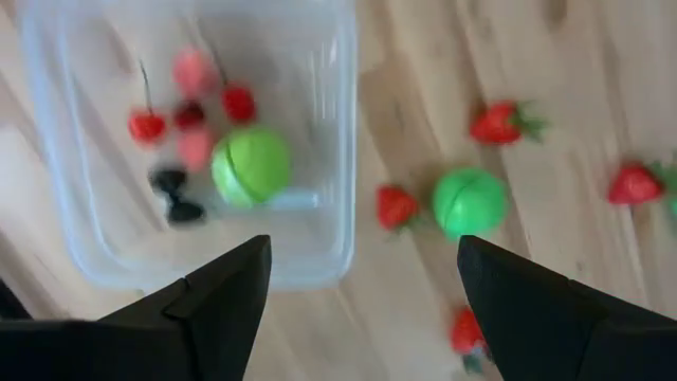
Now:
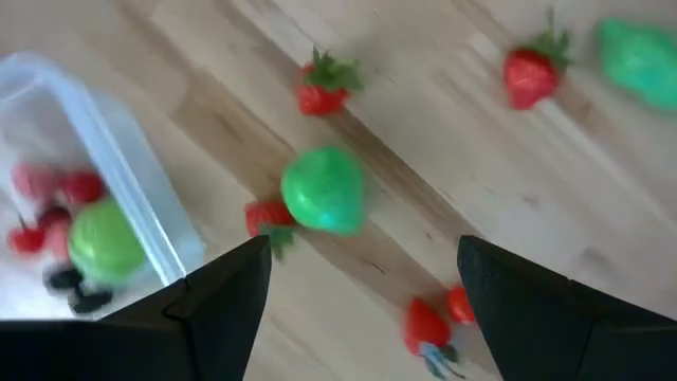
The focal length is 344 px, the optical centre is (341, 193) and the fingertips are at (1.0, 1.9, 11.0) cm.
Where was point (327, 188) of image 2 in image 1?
[483, 207]
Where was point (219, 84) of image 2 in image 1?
[412, 73]
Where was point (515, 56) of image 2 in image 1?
[635, 168]
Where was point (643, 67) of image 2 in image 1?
out of view
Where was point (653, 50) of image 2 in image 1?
out of view
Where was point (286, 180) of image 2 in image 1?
[449, 186]
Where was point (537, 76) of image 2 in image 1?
[648, 191]
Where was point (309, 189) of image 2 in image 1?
[471, 203]
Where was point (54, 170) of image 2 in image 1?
[222, 77]
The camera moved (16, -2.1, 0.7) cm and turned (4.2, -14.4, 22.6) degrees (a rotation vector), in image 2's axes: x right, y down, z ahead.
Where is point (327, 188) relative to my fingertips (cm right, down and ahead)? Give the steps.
Same point in image 1: (483, 207)
Lens distortion: small
Corrected for the turn = (483, 207) rotated by (-4.2, 14.4, -22.6) degrees = (595, 153)
Parallax in x = 595 - 327 = 268 px
Pixels from centre = 595 - 341 = 254 px
Depth = (focal length * move right - pixels from centre * move ahead) / parallax = (344 * 16 - 254 * 0.7) / 268 = (5504 - 177.8) / 268 = 5326.2 / 268 = 19.9 cm
Right of the camera = (x - centre x) * depth / focal length = (327 - 341) * 19.9 / 344 = -0.8 cm
Down from the camera = (y - centre y) * depth / focal length = (188 - 193) * 19.9 / 344 = -0.3 cm
From the fingertips = (right, down, depth) - fingertips = (-0.8, -0.3, 19.9) - (1.0, 1.9, 11.0) = (-1.8, -2.2, 8.9) cm
Between the fingers? no
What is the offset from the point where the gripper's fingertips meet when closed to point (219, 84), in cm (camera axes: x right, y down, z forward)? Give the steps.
Same point in image 1: (412, 73)
Lens distortion: small
Corrected for the turn = (412, 73) rotated by (-4.2, 14.4, -22.6) degrees = (452, 57)
Parallax in x = 452 - 219 = 233 px
Pixels from centre = 452 - 341 = 111 px
Depth = (focal length * move right - pixels from centre * move ahead) / parallax = (344 * 16 - 111 * 0.7) / 233 = (5504 - 77.7) / 233 = 5426.3 / 233 = 23.3 cm
Right of the camera = (x - centre x) * depth / focal length = (219 - 341) * 23.3 / 344 = -8.3 cm
Down from the camera = (y - centre y) * depth / focal length = (84 - 193) * 23.3 / 344 = -7.4 cm
From the fingertips = (right, down, depth) - fingertips = (-8.3, -7.4, 23.3) - (1.0, 1.9, 11.0) = (-9.3, -9.3, 12.3) cm
Between the fingers? no
